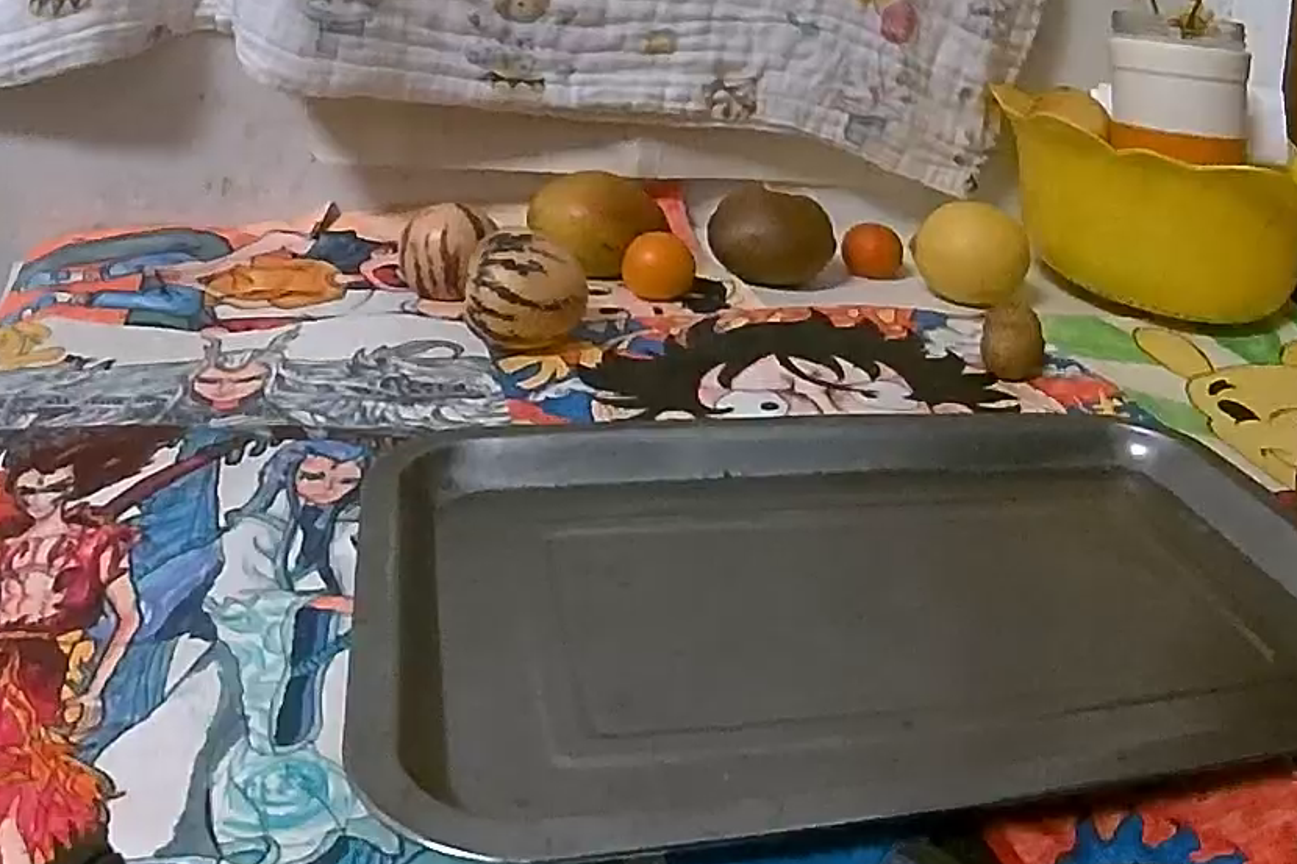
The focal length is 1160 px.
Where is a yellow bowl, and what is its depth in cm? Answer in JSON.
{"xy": [1157, 235], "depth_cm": 50.5}
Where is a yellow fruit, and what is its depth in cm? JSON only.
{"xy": [974, 255], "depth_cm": 54.0}
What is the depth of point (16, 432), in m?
0.396
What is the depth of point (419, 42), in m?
0.543
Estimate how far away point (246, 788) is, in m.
0.261
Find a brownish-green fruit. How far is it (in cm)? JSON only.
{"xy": [766, 235], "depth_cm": 55.5}
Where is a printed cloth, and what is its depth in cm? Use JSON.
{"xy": [63, 614], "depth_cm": 32.4}
